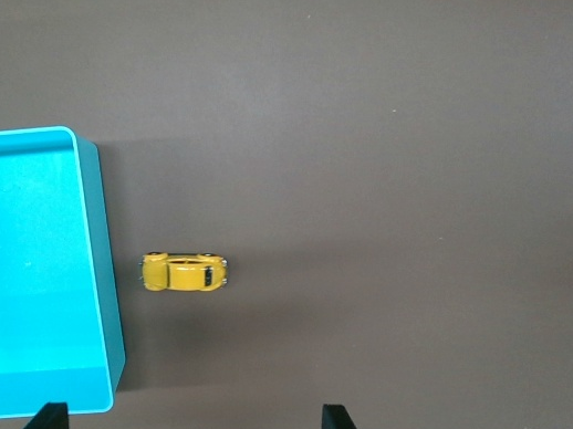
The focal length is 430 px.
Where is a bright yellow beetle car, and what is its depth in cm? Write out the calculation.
Location: (163, 271)
Edge pixels: (140, 271), (226, 272)
Span in the image = sqrt((226 - 140)^2 + (272 - 271)^2) = 86 px
Actual span ≈ 10.7 cm
Depth = focal length * actual span / span in the image = 430 * 10.7 / 86 = 53.5 cm
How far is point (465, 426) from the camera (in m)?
0.600
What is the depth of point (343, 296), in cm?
56.4
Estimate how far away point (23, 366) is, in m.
0.587
